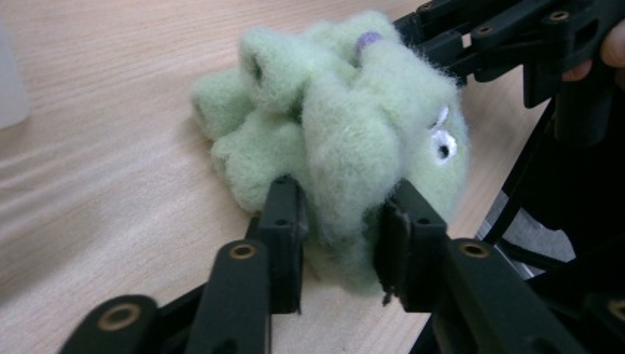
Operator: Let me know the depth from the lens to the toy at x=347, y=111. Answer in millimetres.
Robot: 89 mm.
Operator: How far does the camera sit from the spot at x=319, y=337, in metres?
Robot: Roughly 0.106 m from the viewpoint.
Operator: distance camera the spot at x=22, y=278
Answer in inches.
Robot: It's 3.1 in away.
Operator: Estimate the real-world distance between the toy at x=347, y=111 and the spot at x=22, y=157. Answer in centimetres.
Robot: Looks like 9.2 cm.
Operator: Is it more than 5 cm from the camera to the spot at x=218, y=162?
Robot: yep
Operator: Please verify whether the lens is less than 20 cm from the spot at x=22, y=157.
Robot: yep
